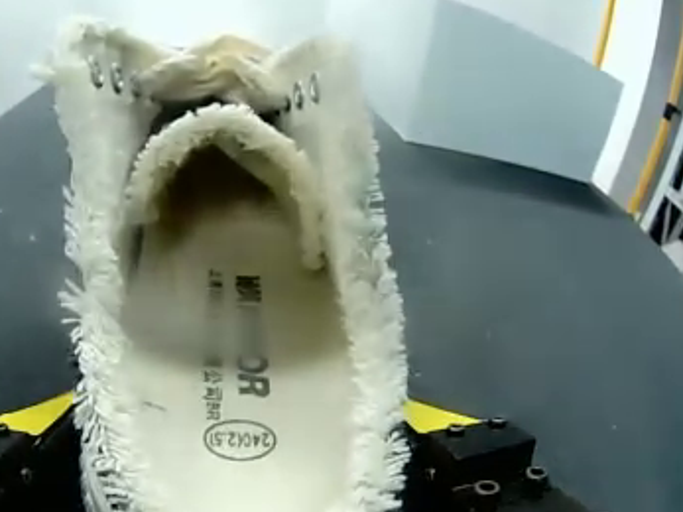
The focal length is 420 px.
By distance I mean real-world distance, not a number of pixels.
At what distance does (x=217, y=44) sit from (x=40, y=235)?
120 mm

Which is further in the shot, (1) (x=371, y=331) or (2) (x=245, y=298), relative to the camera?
(2) (x=245, y=298)

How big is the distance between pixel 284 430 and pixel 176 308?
5.0 centimetres

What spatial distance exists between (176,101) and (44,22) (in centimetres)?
152.7

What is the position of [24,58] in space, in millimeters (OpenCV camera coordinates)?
(-1120, -763, 1082)

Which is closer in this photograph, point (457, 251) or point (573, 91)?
point (457, 251)

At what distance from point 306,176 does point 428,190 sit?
0.196m

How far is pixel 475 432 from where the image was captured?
0.085 meters

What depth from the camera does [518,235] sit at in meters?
0.275

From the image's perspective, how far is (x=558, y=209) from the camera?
13.66 inches

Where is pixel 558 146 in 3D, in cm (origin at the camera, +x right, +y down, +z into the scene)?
(25.9, -12.1, 42.8)

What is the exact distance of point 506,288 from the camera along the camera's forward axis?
8.49 inches

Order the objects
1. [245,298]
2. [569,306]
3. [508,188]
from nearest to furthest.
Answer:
[245,298], [569,306], [508,188]

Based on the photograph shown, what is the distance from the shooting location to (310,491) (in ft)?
0.263

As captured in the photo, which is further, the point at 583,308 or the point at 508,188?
the point at 508,188

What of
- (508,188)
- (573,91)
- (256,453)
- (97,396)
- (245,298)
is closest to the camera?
(97,396)

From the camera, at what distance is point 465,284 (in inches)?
8.21

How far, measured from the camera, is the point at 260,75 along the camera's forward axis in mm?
149

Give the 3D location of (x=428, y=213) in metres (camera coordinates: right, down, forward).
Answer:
(0.056, -0.026, 0.262)

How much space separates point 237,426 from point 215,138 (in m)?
0.077

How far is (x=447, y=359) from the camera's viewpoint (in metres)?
0.162

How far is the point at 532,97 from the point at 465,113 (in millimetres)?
87

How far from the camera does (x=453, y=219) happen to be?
0.872 feet
